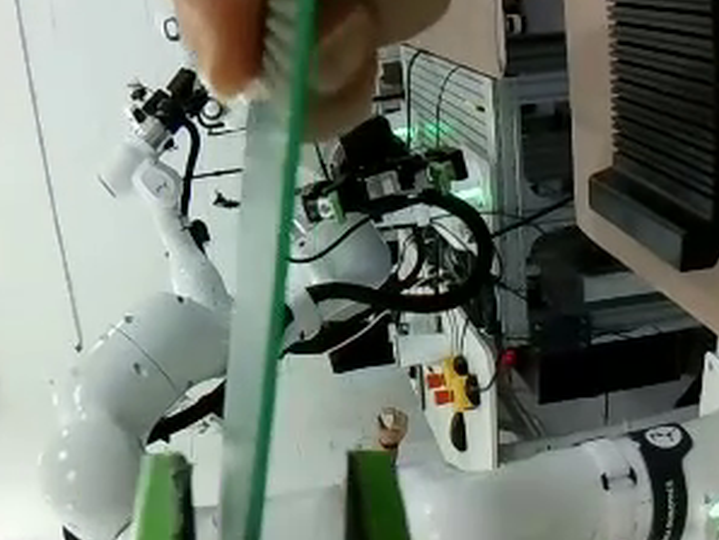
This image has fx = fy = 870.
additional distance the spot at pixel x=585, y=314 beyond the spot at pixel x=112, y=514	4.4 feet.
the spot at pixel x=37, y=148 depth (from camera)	16.3 feet.
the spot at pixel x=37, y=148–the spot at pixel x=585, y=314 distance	12.8 feet.
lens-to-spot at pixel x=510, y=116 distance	6.0 feet.
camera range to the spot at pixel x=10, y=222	16.8 feet.
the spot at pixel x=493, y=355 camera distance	6.6 feet.
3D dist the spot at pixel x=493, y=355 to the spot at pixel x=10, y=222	13.1 feet.
